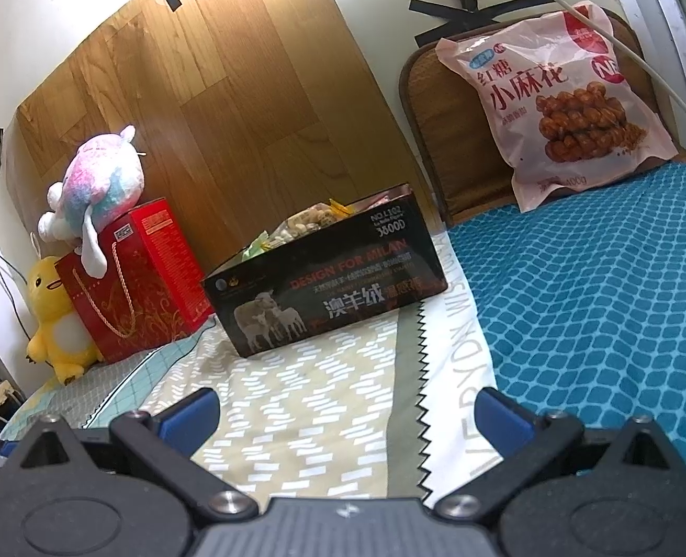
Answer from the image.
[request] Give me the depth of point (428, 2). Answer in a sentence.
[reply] Point (428, 2) lies at roughly 399 millimetres from the camera.
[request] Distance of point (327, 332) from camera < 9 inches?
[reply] no
